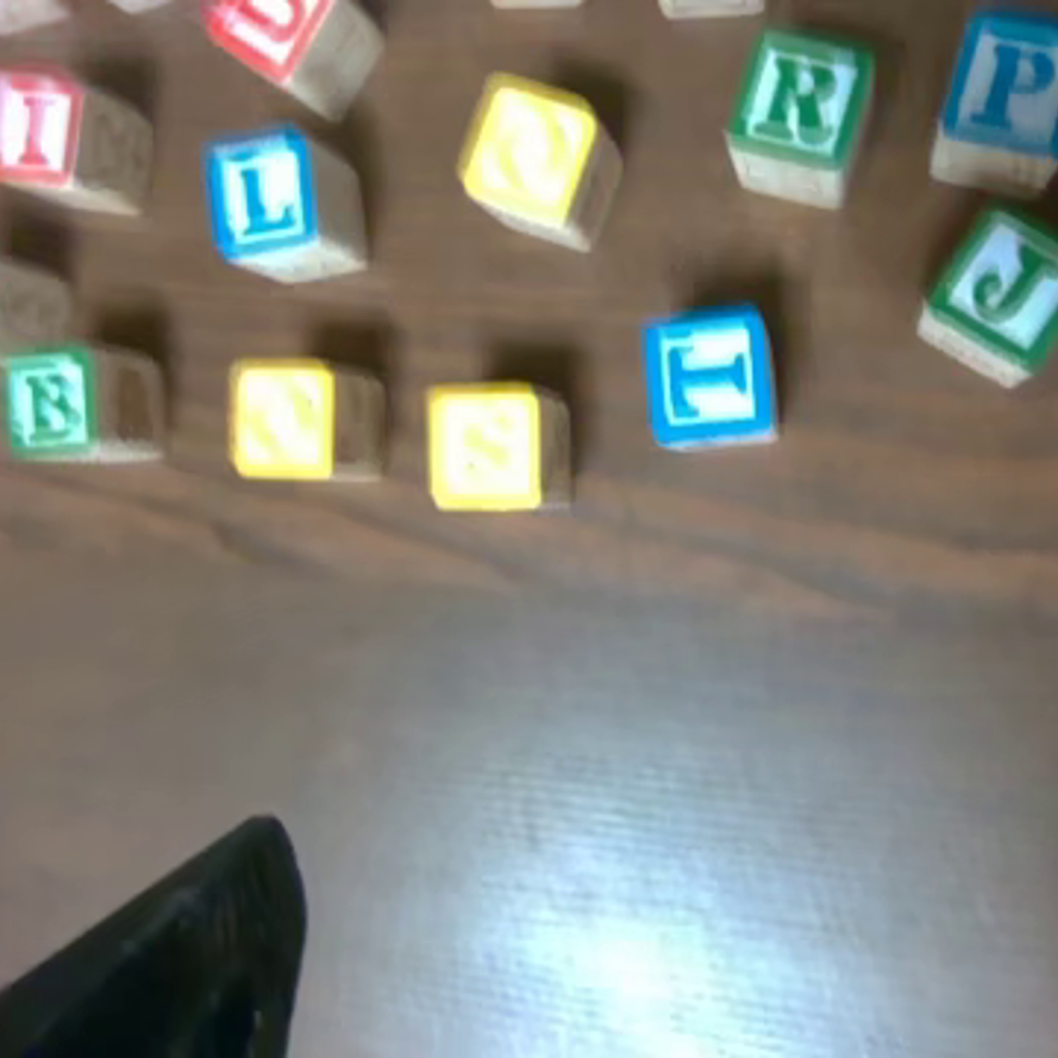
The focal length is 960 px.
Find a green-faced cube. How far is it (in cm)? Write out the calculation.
Position in the image: (803, 104)
Edges: (739, 101), (862, 132)
Apparent size = √((862 - 739)² + (132 - 101)²) = 127 px
Physical size ≈ 3.1 cm
Depth = focal length · physical size / apparent size = 960 · 3.1 / 127 = 23.4 cm
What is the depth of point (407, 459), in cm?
28.9
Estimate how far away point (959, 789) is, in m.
0.260
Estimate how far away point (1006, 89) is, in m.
0.225
